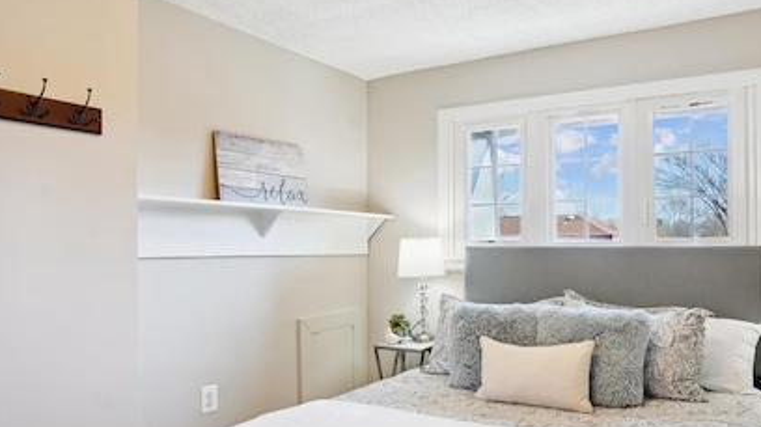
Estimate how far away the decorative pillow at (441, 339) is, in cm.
284.8
